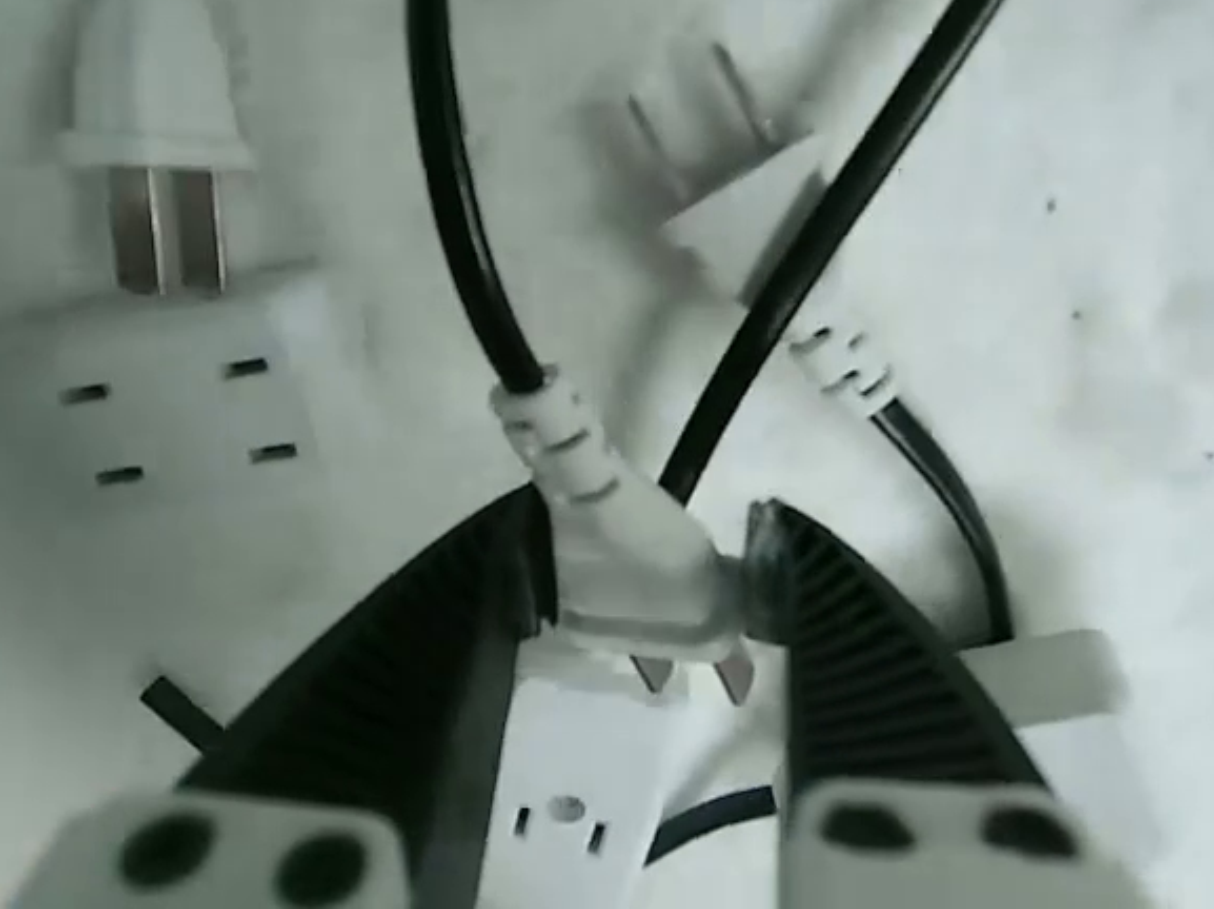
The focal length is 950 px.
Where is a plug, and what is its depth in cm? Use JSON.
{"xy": [154, 118], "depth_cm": 10.8}
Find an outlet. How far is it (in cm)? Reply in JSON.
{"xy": [112, 402], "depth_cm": 12.1}
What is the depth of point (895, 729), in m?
0.088
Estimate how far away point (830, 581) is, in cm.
11.3
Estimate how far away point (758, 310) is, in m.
0.117
